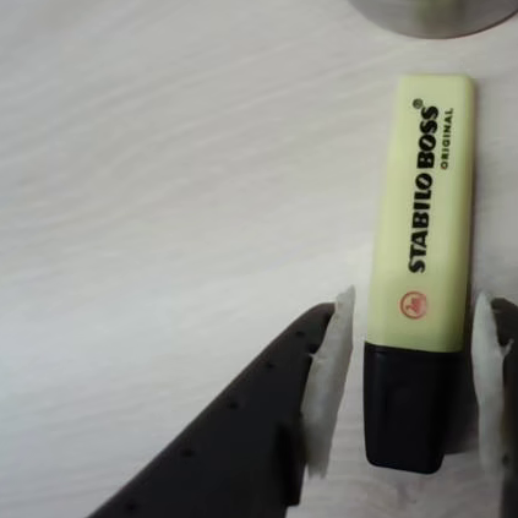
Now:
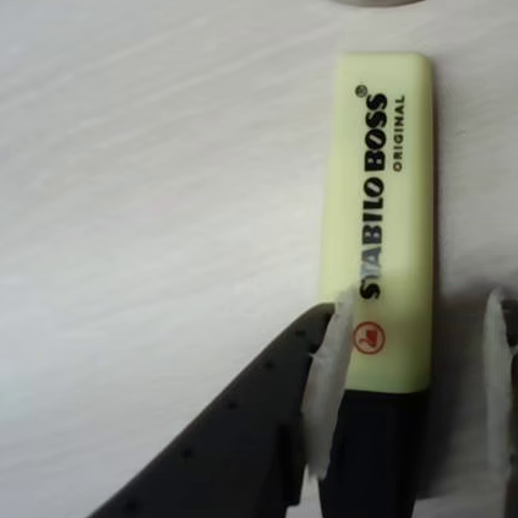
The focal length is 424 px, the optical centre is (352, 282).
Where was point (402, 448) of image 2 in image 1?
moved
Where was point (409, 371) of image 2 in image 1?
moved
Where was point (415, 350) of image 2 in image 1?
moved
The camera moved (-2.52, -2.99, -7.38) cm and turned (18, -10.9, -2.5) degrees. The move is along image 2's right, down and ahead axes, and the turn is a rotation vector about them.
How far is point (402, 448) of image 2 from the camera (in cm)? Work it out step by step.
In image 1: it moved, so can't triangulate
Depth by eye ≈ 12.8 cm
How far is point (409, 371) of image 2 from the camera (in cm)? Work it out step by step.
In image 1: it moved, so can't triangulate
Depth by eye ≈ 12.9 cm
